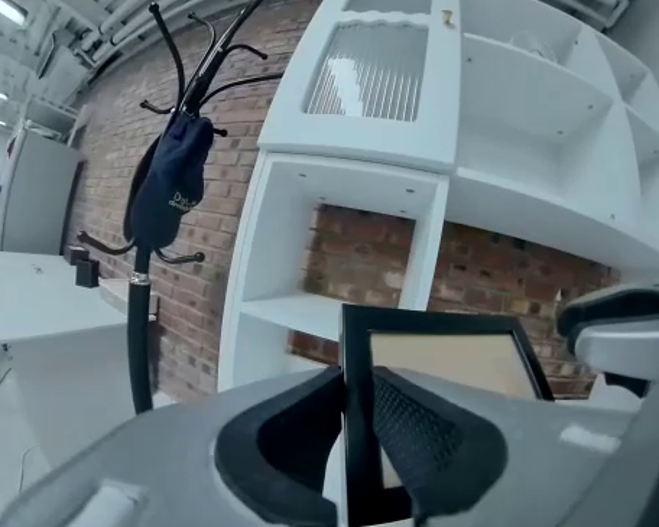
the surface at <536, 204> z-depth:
24 centimetres.
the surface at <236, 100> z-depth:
74 centimetres.
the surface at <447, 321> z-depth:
13 centimetres.
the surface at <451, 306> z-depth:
53 centimetres.
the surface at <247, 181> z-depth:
70 centimetres.
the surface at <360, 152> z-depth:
28 centimetres.
